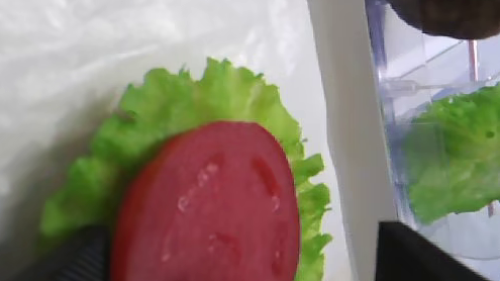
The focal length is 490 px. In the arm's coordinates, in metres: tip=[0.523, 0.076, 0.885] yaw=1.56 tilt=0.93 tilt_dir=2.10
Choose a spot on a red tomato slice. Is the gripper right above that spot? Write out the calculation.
Red tomato slice: at (206, 253)
Where the gripper would land: (177, 248)
Offset right in the picture ≈ 0.012 m
Offset up in the picture ≈ -0.003 m
Picture right, in the arm's axes = (cos(yaw), sin(yaw)) = (cos(1.56), sin(1.56)) = (0.011, 1.000)
Picture up, in the arm's axes = (-sin(yaw), cos(yaw)) = (-1.000, 0.011)
Move = offset right * picture right + offset up * picture up = 0.012 * (0.011, 1.000) + (-0.003) * (-1.000, 0.011) = (0.003, 0.012) m
Target = tip + move = (0.523, 0.076) + (0.003, 0.012) = (0.526, 0.088) m
Distance to move = sqrt(0.003^2 + 0.012^2) = 0.012 m
Lined up (within 0.02 m)? 0.012 < 0.02, so yes
